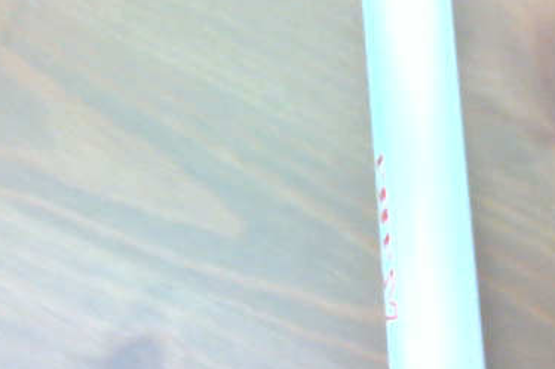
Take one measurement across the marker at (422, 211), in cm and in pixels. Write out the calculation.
Physical size ~ 1.6 cm
Edge pixels: (378, 214), (470, 208)
Apparent size = sqrt((470 - 378)**2 + (214 - 208)**2) = 92 px
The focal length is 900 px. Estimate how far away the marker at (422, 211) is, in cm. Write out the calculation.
Distance from the camera = focal length * physical size / apparent size = 900 * 1.6 / 92 = 15.7 cm
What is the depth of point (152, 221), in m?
0.174
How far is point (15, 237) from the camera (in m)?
0.174
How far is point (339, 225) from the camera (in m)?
0.173
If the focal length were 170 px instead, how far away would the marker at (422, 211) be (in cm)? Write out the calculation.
Distance from the camera = focal length * physical size / apparent size = 170 * 1.6 / 92 = 3.0 cm
